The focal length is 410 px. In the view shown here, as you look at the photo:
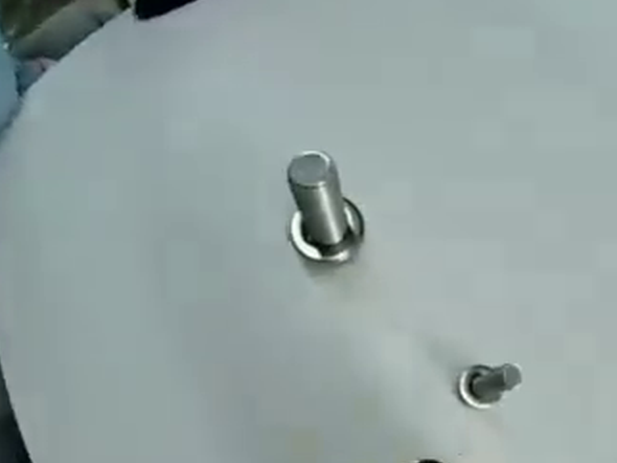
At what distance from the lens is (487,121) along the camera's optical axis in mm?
230

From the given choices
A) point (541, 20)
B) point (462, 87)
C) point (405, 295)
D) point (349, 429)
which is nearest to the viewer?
point (349, 429)

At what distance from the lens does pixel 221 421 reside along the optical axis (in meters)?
0.18

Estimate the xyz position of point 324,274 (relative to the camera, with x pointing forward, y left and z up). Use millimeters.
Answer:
(204, -8, -22)

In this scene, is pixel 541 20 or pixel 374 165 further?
pixel 541 20

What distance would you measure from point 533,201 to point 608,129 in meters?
0.10

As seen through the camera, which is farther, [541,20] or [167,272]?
[541,20]

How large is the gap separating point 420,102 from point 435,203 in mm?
78

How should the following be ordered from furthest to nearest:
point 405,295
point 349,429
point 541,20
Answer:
point 541,20
point 405,295
point 349,429

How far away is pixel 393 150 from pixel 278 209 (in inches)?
2.93

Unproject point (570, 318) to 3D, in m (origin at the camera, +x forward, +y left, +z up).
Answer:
(0.168, -0.130, -0.041)

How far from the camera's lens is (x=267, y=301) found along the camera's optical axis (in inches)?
8.04

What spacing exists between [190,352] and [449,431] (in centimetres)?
13.6

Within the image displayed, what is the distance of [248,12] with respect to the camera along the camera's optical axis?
33.4 cm

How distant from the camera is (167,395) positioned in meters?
0.19

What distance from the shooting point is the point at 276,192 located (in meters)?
0.23

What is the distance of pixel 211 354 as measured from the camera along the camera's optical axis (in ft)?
0.65

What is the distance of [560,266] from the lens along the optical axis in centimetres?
18.1

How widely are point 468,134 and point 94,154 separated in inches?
10.82

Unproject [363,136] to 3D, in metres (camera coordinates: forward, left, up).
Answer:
(0.239, -0.031, 0.058)

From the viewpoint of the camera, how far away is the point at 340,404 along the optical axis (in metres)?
0.17

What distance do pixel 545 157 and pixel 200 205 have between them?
0.686ft

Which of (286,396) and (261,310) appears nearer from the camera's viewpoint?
(286,396)
